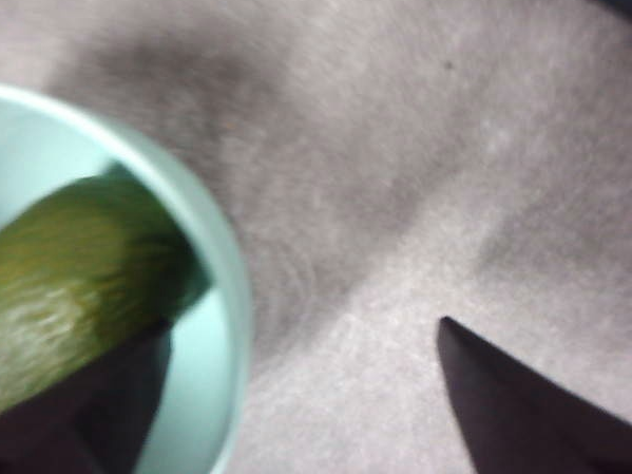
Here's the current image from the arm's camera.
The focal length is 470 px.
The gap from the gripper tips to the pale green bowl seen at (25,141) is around 8.9cm.
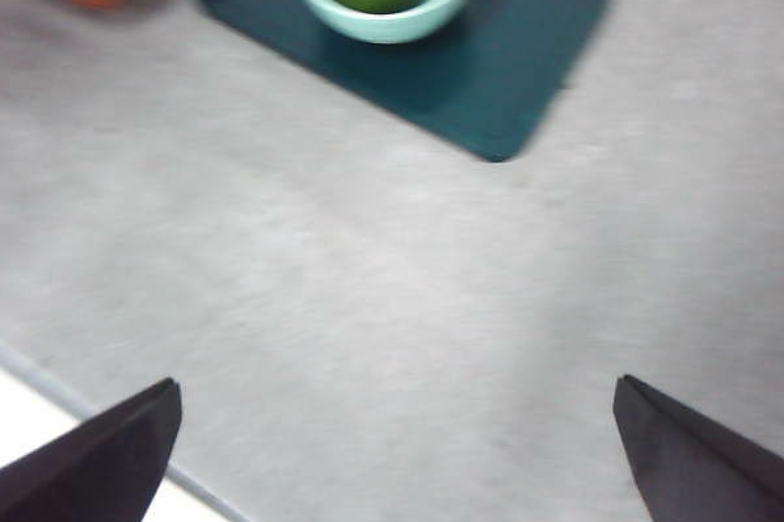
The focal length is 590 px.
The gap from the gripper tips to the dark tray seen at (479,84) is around 31.4cm.
